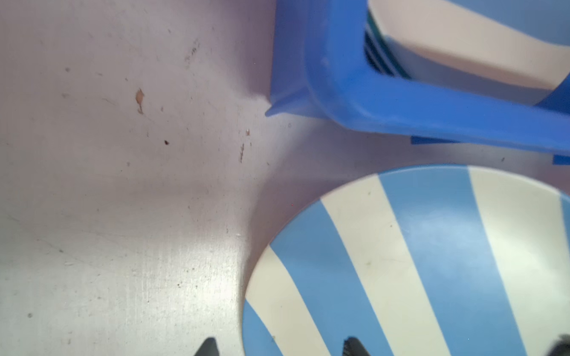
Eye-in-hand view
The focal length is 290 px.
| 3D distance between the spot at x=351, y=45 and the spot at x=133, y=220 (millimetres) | 130 |
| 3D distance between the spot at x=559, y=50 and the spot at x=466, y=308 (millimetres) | 157 |
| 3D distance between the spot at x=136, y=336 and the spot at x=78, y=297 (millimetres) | 35 |
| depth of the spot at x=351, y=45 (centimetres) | 7.3 |
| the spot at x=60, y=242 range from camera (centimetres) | 13.6 |
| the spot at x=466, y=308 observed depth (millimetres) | 147 |
